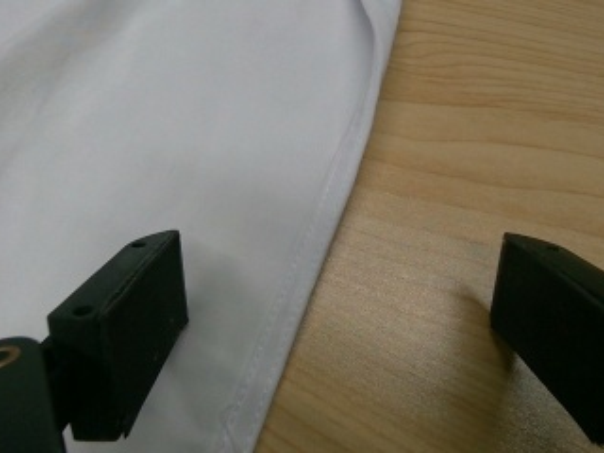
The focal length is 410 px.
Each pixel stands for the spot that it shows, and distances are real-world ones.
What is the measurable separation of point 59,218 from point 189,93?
2.31 inches

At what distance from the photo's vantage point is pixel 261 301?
0.349 ft

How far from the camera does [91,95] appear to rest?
5.57 inches

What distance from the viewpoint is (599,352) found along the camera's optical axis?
0.210 ft

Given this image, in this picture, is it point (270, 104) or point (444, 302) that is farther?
point (270, 104)

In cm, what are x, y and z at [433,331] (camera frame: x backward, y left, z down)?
(-10.3, -3.3, 2.6)

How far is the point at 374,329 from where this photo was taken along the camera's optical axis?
0.338 feet

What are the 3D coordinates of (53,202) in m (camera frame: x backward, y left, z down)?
(-0.121, 0.074, -0.007)

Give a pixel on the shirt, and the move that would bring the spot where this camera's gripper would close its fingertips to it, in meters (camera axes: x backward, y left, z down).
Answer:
[138, 121], offset (-0.024, 0.064, -0.041)

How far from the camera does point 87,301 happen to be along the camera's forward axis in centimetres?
6.2

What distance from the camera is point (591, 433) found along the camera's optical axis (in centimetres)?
6.6

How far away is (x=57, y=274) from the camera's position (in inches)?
4.35

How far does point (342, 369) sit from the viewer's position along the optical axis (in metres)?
0.098

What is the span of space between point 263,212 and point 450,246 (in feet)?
0.176

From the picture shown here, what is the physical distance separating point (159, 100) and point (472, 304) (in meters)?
0.118

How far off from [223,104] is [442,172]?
75 mm

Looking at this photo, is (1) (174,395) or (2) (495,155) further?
(2) (495,155)

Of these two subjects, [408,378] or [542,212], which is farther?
[542,212]
